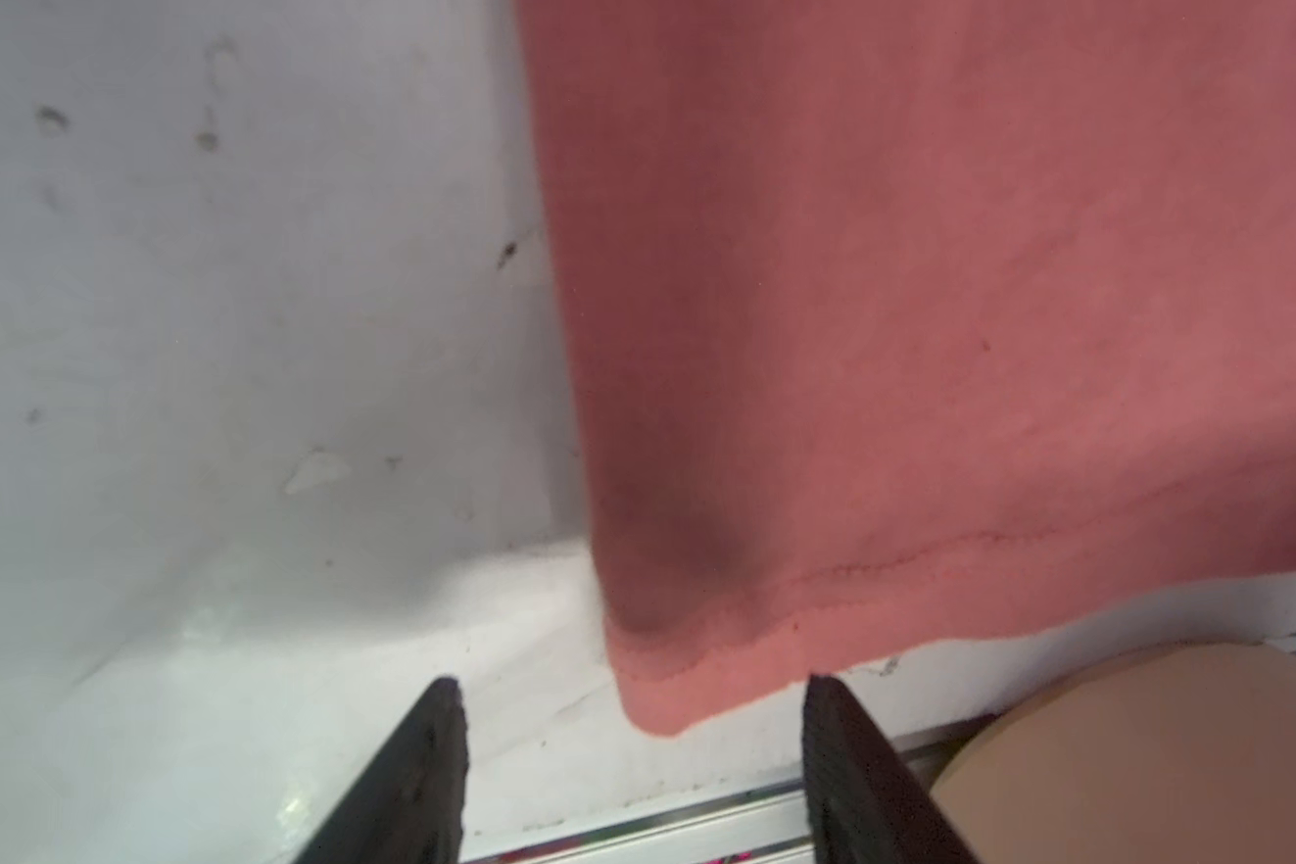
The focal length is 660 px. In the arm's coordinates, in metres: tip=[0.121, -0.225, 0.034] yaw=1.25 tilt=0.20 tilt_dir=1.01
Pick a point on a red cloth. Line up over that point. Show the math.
Red cloth: pixel (1066, 100)
Spot straight below the gripper: (629, 613)
Gap right in the image ≈ 0.052 m
Gap up in the image ≈ 0.076 m
Image right, in the arm's axes = (cos(yaw), sin(yaw)) = (cos(1.25), sin(1.25)) = (0.315, 0.949)
Image up, in the arm's axes = (-sin(yaw), cos(yaw)) = (-0.949, 0.315)
Move = gap right × image right + gap up × image up = 0.052 × (0.315, 0.949) + 0.076 × (-0.949, 0.315) = (-0.056, 0.073) m
Target = tip + move = (0.121, -0.225) + (-0.056, 0.073) = (0.065, -0.152) m
Distance to move = √((-0.056)² + 0.073²) = 0.092 m
Lined up to begin with (within 0.02 m)? 0.092 ≥ 0.02, so no
